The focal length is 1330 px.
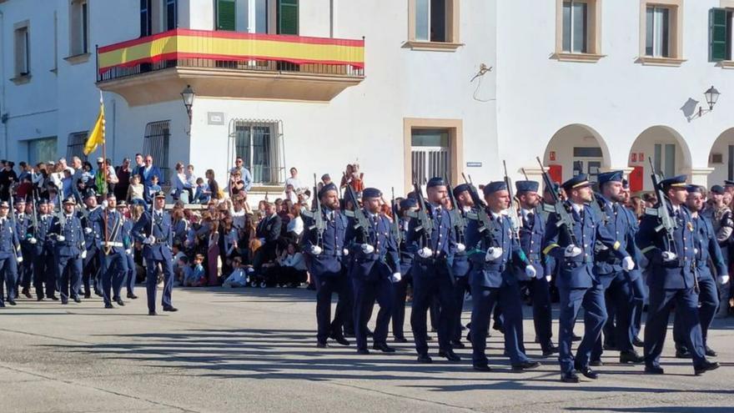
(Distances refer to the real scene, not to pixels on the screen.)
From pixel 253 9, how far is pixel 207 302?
10253 millimetres

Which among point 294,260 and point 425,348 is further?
point 294,260

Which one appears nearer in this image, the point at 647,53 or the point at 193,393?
the point at 193,393

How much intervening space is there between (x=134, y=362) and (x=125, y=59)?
713 inches

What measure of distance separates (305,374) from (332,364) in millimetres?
877

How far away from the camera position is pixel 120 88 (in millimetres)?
31750

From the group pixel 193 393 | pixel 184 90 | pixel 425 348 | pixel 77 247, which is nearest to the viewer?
pixel 193 393

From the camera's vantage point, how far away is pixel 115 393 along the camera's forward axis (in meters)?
11.7

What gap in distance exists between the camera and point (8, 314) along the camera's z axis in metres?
20.4

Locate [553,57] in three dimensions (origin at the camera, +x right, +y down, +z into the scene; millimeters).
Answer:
(4648, -3702, 33188)

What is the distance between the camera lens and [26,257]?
79.4 ft

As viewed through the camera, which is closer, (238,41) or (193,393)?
(193,393)

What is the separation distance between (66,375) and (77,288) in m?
10.1

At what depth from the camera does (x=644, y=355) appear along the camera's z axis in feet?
43.2

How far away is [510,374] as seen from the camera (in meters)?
12.9

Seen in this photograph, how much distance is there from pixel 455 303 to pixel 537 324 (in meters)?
0.95

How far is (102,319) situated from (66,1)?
61.2ft

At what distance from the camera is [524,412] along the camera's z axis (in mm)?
10648

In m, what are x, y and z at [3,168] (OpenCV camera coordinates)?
(-9.13, -0.94, 33.44)

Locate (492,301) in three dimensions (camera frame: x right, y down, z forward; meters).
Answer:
(1.24, 0.94, 13.18)

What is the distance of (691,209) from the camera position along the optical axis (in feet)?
44.1

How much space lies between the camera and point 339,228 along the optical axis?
618 inches

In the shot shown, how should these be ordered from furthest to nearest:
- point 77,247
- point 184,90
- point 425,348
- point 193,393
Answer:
point 184,90 → point 77,247 → point 425,348 → point 193,393
